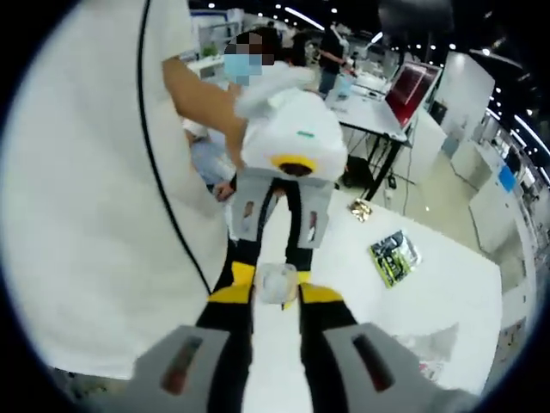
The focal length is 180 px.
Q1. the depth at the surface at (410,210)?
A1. around 55.9in

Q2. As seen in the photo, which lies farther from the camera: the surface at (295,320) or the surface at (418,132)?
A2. the surface at (418,132)

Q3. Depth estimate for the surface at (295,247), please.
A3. around 6.1in

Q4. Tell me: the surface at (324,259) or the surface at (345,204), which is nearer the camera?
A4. the surface at (324,259)

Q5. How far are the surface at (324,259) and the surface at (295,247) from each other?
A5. around 9.5in

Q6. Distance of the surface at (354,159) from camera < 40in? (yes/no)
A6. no

